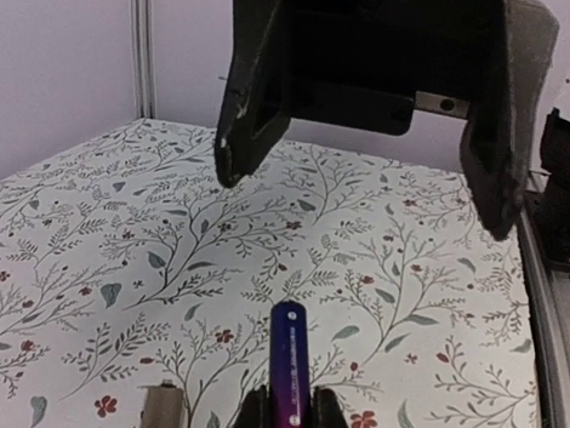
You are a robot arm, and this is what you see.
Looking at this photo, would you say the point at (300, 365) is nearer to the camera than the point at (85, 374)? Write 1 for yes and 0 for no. 1
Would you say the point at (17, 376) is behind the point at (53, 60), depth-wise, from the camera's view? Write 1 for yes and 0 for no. 0
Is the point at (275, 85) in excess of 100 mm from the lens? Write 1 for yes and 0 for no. 1
